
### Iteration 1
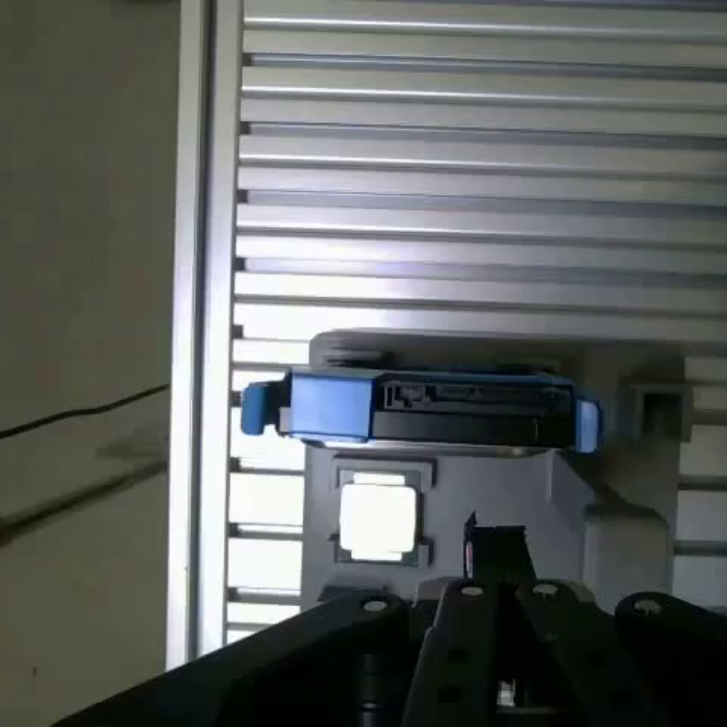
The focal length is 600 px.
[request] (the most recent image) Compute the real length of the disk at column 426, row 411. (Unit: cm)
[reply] 10.7 cm

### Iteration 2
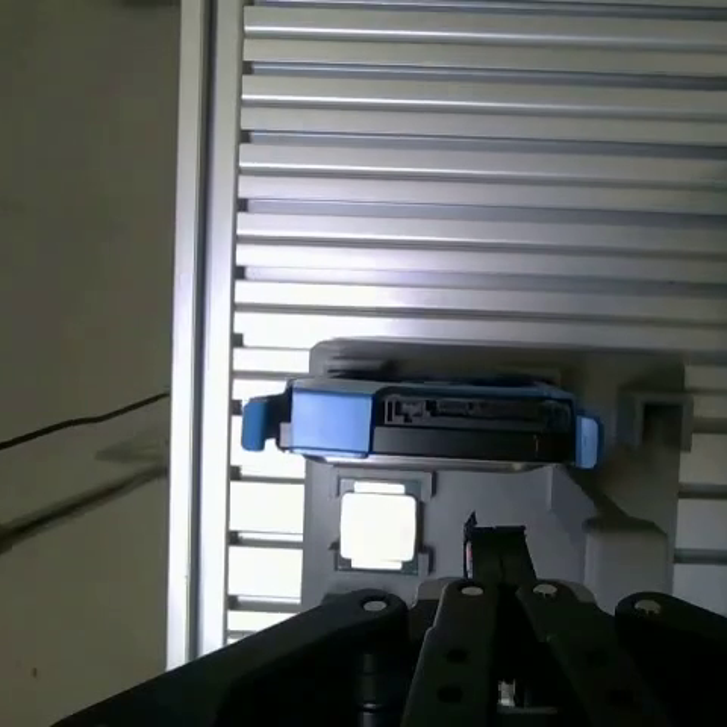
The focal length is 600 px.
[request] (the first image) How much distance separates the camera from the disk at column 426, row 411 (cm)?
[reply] 19.6 cm
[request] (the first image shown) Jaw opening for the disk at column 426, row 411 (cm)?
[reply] 2.4 cm
